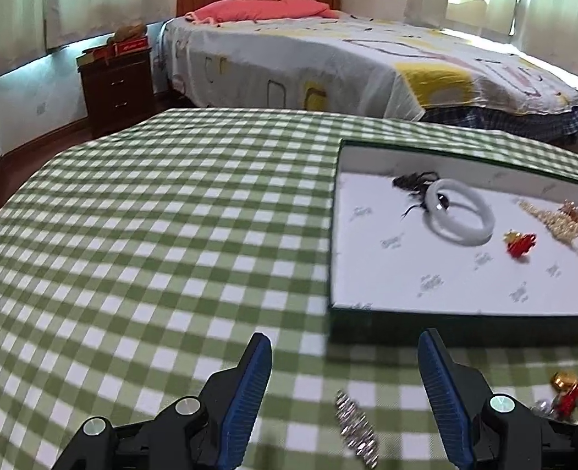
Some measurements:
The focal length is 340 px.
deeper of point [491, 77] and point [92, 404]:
Point [491, 77].
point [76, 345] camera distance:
19 cm.
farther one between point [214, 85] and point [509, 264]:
Point [214, 85].
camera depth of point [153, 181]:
34 cm.
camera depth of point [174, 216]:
29 cm.
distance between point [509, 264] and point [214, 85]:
128 cm.
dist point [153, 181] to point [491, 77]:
80 cm.
